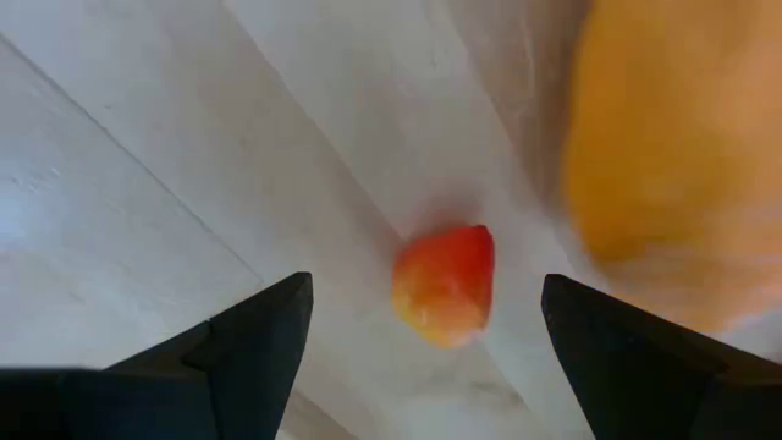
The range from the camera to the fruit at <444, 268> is eleven centimetres.
